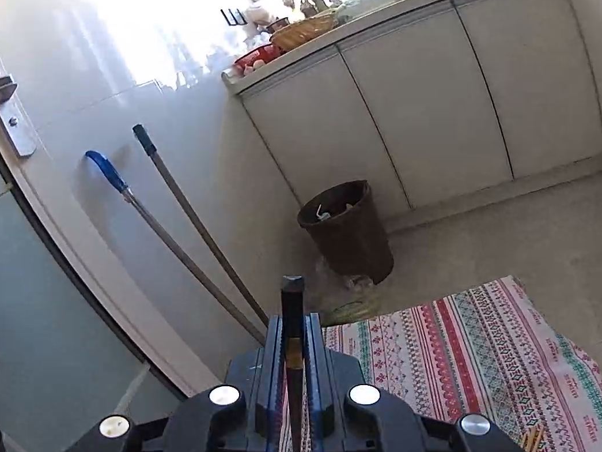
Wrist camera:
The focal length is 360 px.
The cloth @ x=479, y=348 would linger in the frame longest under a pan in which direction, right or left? right
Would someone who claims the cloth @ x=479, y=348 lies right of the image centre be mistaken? no
